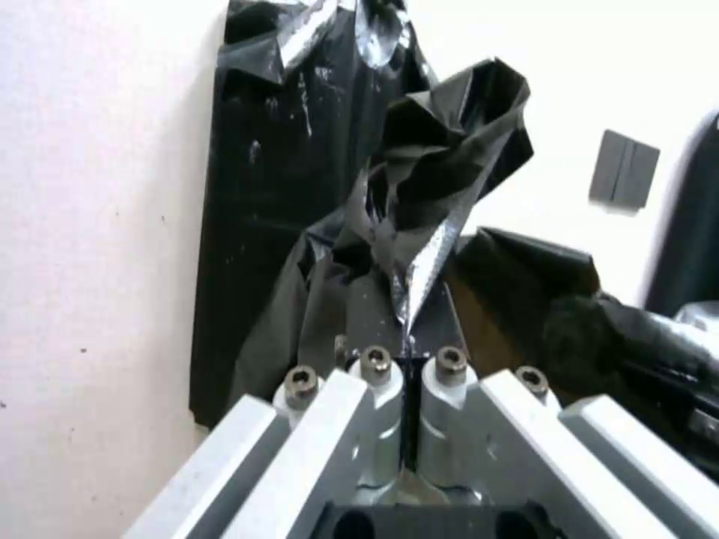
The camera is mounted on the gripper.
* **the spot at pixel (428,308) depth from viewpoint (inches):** 5
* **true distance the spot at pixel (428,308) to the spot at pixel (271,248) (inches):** 11
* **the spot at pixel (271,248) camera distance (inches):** 15
